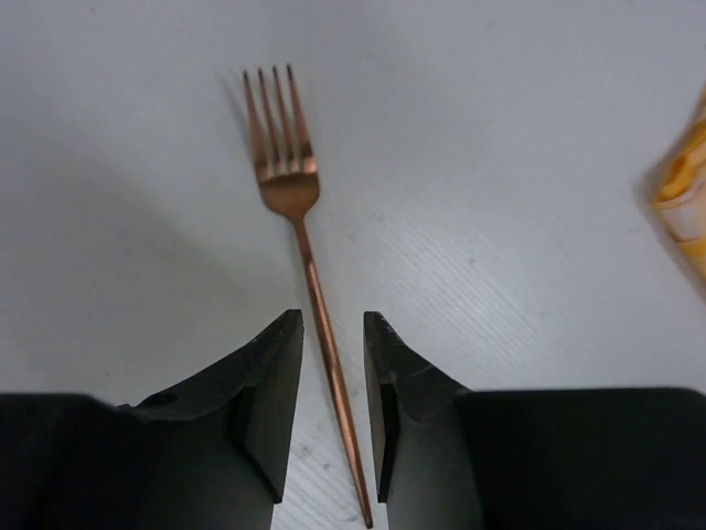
Is the copper fork @ [289, 188] on the gripper's right or left side? Answer: left
Along the approach direction, how far must the gripper still advance to reach the copper fork @ [289, 188]? (in m) Answer: ~0.065 m
